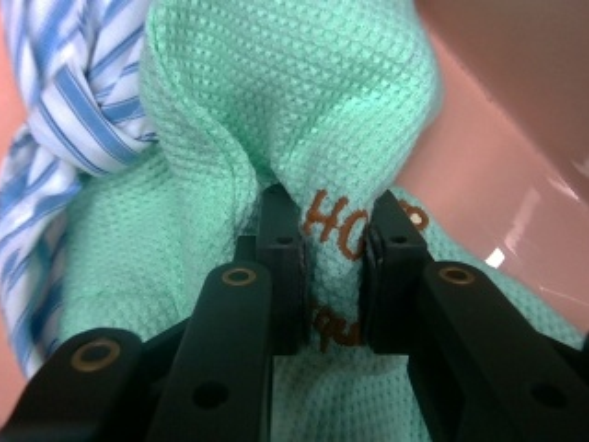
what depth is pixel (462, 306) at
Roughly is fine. Pixel (462, 306) sits about 66 millimetres away.
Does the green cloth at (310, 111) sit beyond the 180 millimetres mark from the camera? no
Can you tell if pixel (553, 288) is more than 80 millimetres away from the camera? yes
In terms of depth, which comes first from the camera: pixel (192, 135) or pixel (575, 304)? Pretty sure it's pixel (192, 135).
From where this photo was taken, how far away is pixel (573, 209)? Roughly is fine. About 115 millimetres.
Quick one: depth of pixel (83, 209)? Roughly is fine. Somewhere near 101 millimetres.
